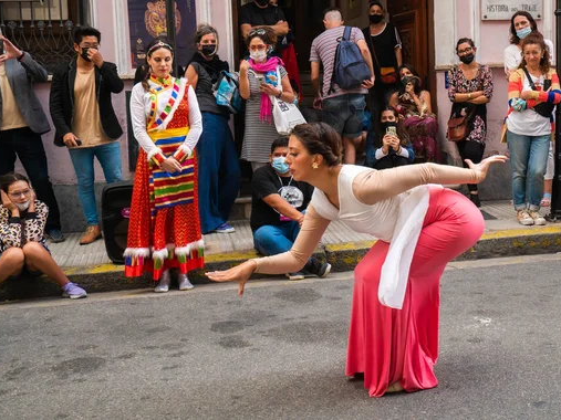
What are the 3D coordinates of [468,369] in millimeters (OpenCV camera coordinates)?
(1007, 856, 4822)

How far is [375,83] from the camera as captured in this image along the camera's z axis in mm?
10256

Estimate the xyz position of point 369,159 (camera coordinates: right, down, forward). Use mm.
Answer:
(941, -535, 9576)

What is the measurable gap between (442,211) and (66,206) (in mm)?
5596

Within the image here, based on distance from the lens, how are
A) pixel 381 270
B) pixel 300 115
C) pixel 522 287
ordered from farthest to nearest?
pixel 300 115 > pixel 522 287 > pixel 381 270

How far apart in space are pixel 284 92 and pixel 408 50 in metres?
2.48

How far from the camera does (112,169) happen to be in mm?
8644

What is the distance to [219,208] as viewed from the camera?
902cm

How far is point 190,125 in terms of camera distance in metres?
7.20

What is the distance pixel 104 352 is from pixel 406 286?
82.4 inches

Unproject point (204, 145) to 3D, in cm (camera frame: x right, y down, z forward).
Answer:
(-74, -63, 874)

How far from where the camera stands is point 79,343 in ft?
19.1

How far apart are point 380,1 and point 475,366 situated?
281 inches

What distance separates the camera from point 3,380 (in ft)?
16.7

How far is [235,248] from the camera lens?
8.05 metres

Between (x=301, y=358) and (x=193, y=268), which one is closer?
(x=301, y=358)

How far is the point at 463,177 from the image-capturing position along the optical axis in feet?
14.2

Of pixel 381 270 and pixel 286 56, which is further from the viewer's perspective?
pixel 286 56

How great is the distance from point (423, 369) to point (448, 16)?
20.0 feet

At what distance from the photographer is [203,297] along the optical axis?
6.95 m

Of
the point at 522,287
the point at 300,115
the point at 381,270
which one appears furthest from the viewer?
the point at 300,115

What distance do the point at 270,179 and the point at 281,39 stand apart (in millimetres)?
2349
